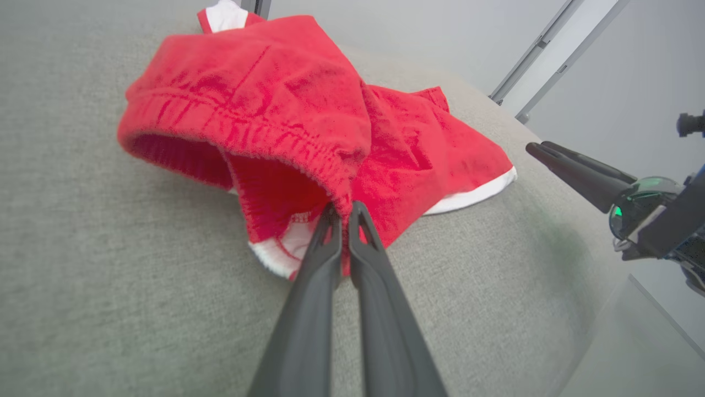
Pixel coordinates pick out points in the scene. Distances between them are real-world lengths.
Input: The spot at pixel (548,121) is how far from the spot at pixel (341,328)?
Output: 126.7 cm.
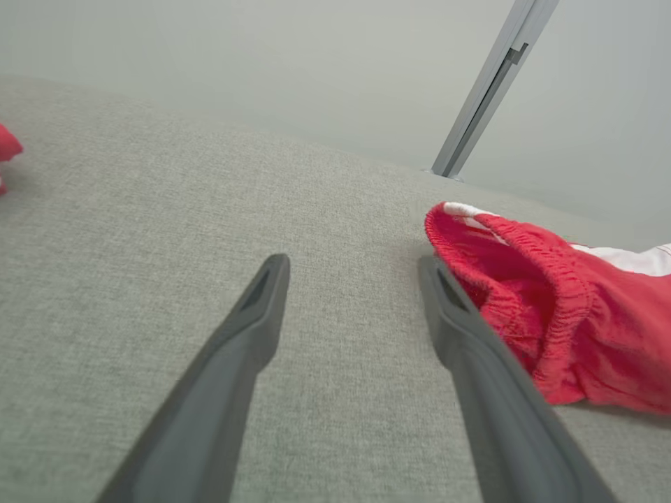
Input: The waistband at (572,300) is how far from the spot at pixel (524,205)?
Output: 24.9 cm.
